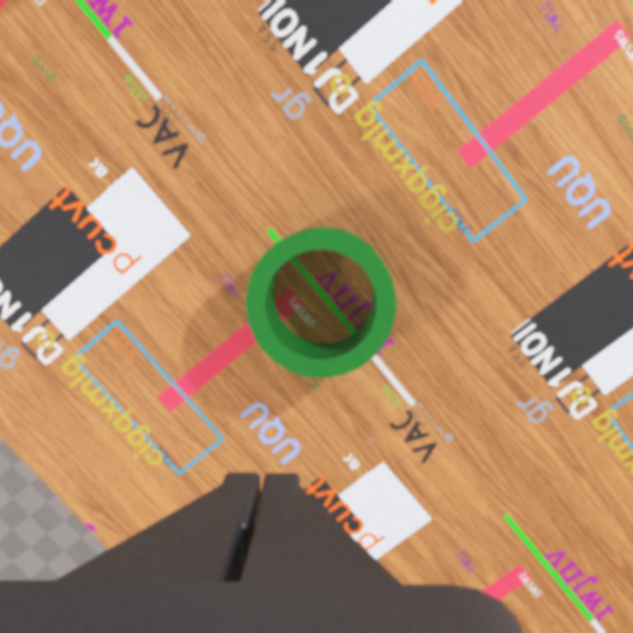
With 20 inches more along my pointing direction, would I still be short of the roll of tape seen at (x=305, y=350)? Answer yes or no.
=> no
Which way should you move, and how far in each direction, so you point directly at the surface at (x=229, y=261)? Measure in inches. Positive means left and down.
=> (2.3, -1.3)
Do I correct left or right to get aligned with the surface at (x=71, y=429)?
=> left
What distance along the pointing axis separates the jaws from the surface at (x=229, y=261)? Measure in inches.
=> 11.9
